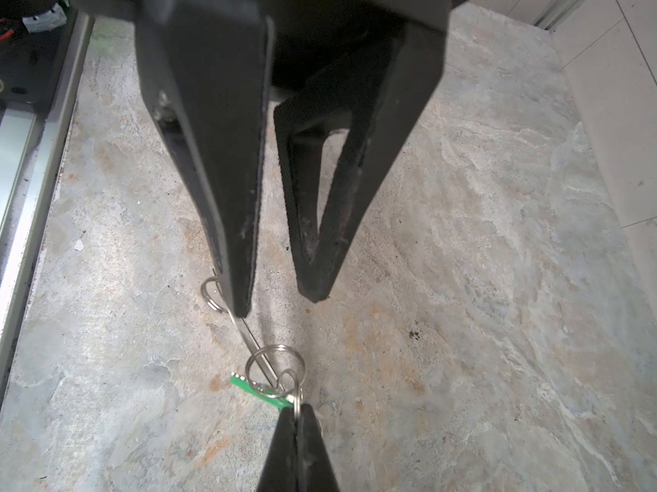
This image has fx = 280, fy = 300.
Find the distance between point [372, 136] and the camera. (in metres)
0.077m
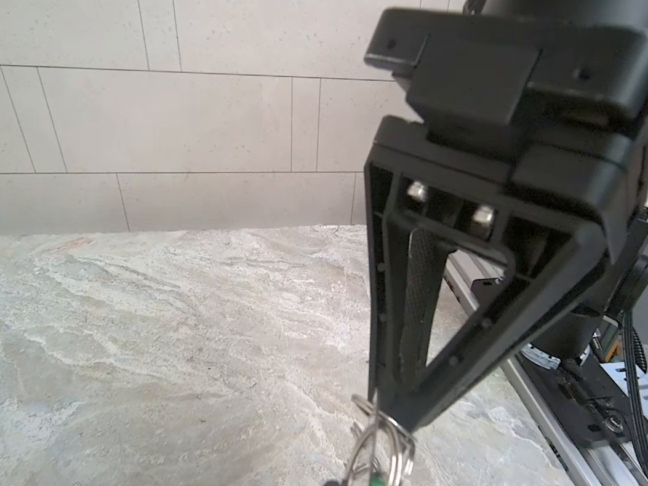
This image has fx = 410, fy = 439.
Find the distance between point [392, 330] and the camera. (in metres)
0.132m
